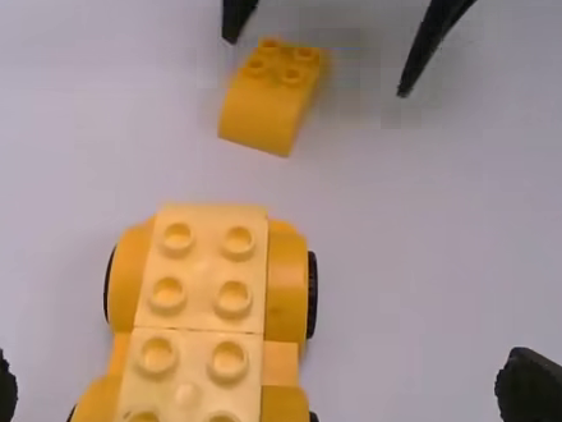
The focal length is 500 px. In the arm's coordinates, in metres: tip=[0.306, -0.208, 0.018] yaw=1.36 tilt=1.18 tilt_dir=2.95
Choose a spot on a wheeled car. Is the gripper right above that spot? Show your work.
Wheeled car: at (198, 381)
Spot straight below the gripper: (256, 408)
Gap right in the picture ~ -0.012 m
Gap up in the picture ~ 0.006 m
Picture right, in the arm's axes = (cos(yaw), sin(yaw)) = (cos(1.36), sin(1.36)) = (0.209, 0.978)
Picture up, in the arm's axes = (-sin(yaw), cos(yaw)) = (-0.978, 0.209)
Move = gap right * picture right + gap up * picture up = -0.012 * (0.209, 0.978) + 0.006 * (-0.978, 0.209) = (-0.008, -0.010) m
Target = tip + move = (0.306, -0.208) + (-0.008, -0.010) = (0.298, -0.218) m
Distance to move = sqrt((-0.008)**2 + (-0.010)**2) = 0.013 m
Lined up (within 0.02 m)? 0.013 < 0.02, so yes
